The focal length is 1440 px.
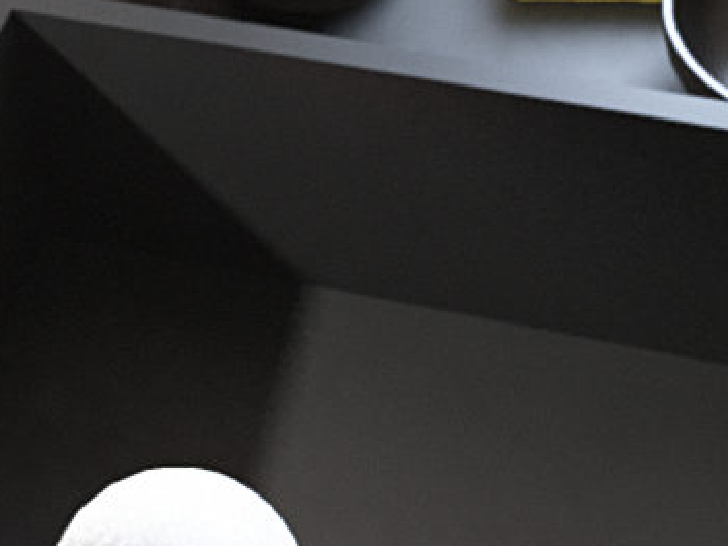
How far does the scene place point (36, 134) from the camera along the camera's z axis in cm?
52.4

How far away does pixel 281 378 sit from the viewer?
53.1 cm

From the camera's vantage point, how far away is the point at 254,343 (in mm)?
541

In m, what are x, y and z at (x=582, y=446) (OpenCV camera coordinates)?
(0.077, 0.061, 0.522)

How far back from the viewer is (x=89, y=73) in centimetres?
49.4

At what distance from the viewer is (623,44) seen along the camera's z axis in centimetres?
66.7

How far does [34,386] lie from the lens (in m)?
0.521

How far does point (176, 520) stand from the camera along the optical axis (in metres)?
0.344

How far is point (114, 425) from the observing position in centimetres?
51.3

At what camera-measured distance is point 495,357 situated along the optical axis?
0.544 m
